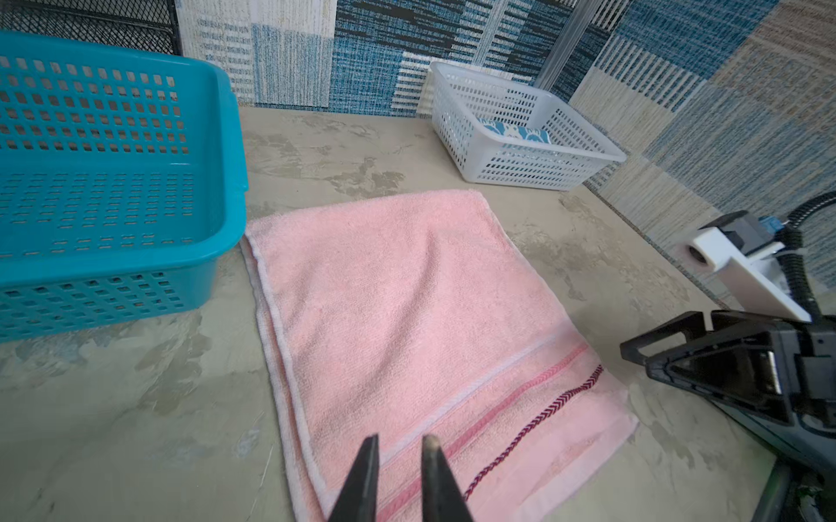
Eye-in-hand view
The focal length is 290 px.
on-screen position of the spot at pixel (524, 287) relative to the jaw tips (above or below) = above
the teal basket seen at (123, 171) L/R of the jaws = left
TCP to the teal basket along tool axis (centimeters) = 26.9
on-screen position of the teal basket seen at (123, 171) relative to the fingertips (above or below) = above
